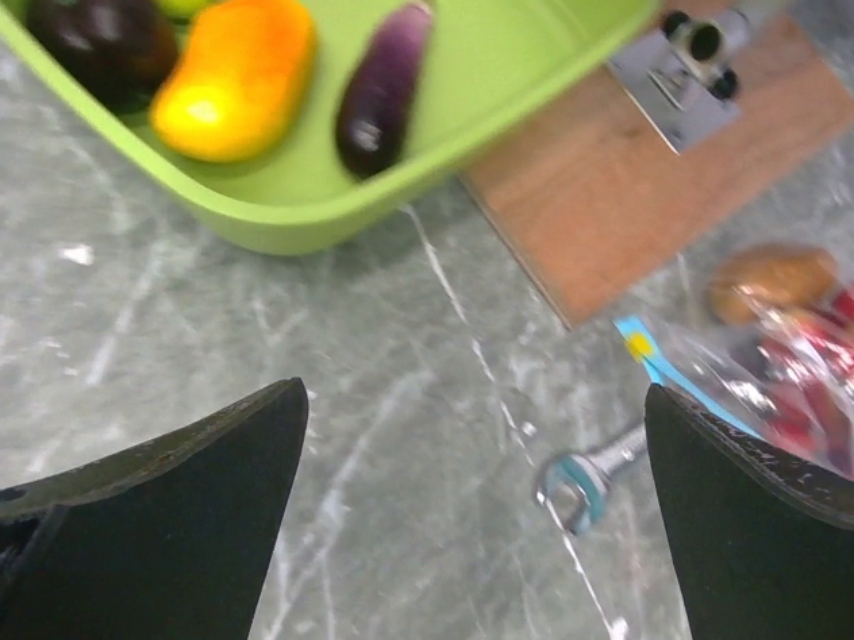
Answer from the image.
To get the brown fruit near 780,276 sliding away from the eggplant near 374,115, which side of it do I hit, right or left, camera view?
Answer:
left
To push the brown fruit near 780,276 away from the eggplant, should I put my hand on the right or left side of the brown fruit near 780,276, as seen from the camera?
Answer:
left
